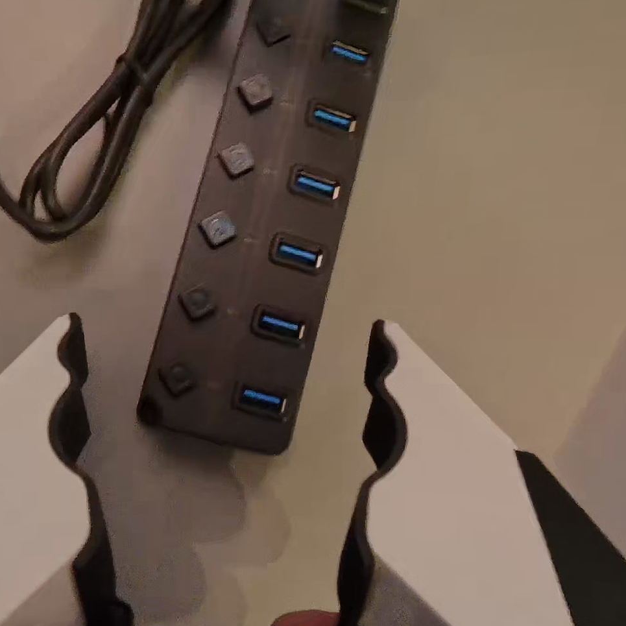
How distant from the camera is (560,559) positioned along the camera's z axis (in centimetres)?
7.4

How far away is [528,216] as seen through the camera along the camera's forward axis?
21.2 centimetres

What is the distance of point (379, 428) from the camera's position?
10.5cm

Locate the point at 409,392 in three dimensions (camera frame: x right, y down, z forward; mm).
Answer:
(18, 17, 106)

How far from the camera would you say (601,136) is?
8.97 inches

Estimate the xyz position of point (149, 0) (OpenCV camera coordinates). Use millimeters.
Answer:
(-54, -97, 172)

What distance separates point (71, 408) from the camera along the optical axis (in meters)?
0.092

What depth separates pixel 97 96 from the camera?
16.1 centimetres

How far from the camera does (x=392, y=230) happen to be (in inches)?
7.66

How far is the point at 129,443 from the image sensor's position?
0.152 meters

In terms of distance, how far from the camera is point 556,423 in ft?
0.649
